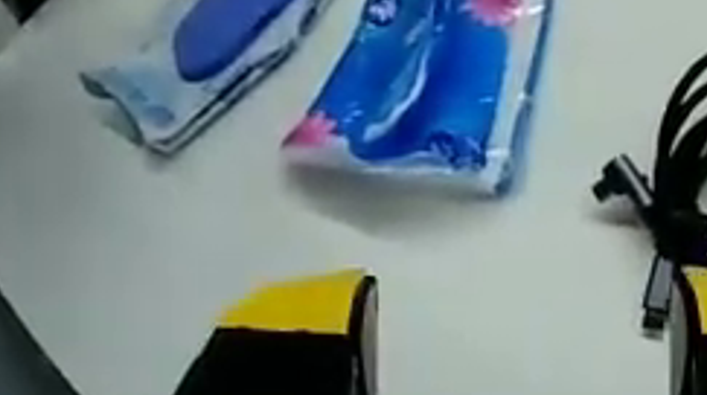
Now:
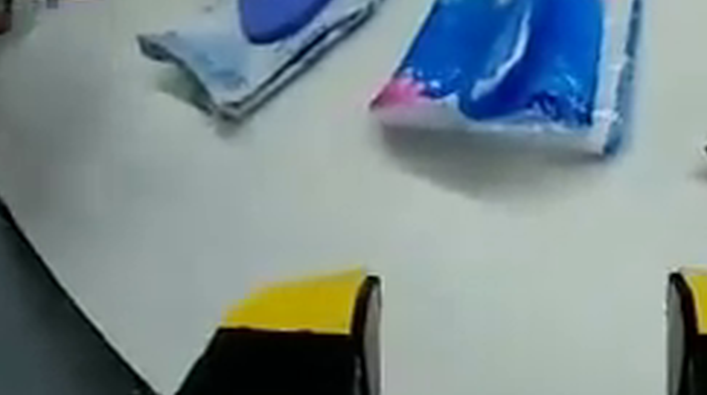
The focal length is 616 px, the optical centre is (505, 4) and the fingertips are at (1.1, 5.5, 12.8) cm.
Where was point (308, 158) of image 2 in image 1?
[227, 194]
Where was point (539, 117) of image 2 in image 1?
[432, 158]
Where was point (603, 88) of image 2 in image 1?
[500, 127]
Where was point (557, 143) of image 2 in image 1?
[449, 183]
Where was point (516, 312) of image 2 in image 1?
[409, 346]
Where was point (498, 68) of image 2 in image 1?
[393, 110]
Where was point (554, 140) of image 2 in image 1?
[445, 181]
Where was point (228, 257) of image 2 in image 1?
[160, 288]
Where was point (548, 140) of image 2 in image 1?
[439, 181]
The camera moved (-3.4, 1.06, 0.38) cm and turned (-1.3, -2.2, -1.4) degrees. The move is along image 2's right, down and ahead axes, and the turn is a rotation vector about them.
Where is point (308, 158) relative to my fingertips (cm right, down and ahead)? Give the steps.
In image 1: (227, 194)
Lens distortion: too large to triangulate
Depth by eye: about 26.5 cm
Right of the camera: about -9.0 cm
Down from the camera: about 7.0 cm
From the fingertips = (right, down, depth) - fingertips = (-9.0, 7.0, 26.5) - (1.1, 5.5, 12.8) = (-10.1, 1.5, 13.7) cm
Between the fingers? no
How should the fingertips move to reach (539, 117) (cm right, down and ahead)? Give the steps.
In image 1: (432, 158)
Lens distortion: small
With the camera's turn undone = (432, 158) rotated by (1.3, 2.2, 1.4) degrees = (453, 141)
Disparity in x = 453 - 539 = -86 px
Pixels from centre = 453 - 505 = -52 px
Depth = (focal length * move right - pixels from centre * move ahead) / disparity = (616 * (-3.4) - (-52) * 0.38) / (-86) = (-2094.4 - (-19.76)) / (-86) = -2074.64 / (-86) = 24.1 cm
Right of the camera = (x - centre x) * depth / focal length = (539 - 505) * 24.1 / 616 = 1.3 cm
Down from the camera = (y - centre y) * depth / focal length = (117 - 4) * 24.1 / 616 = 4.4 cm
From the fingertips = (right, down, depth) - fingertips = (1.3, 4.4, 24.1) - (1.1, 5.5, 12.8) = (0.2, -1.1, 11.3) cm
Between the fingers? no
